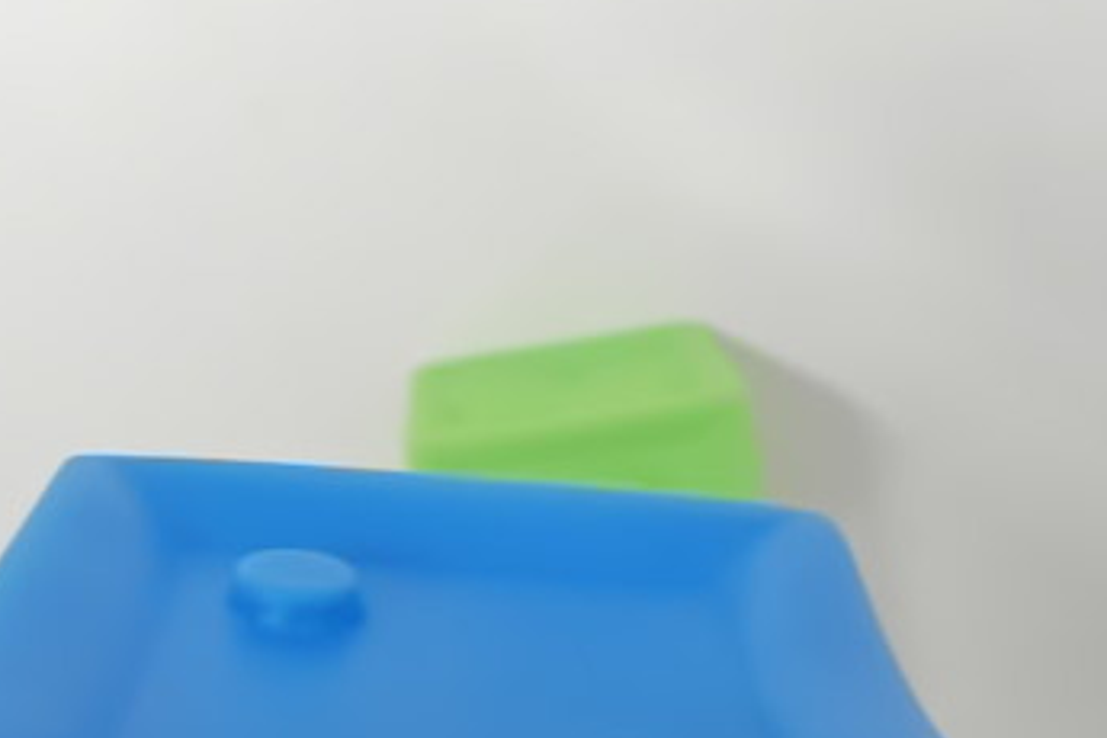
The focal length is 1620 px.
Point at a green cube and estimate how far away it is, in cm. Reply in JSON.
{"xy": [630, 409], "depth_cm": 24.8}
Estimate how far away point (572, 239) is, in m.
0.289
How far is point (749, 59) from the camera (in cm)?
28.1
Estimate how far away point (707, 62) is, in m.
0.281
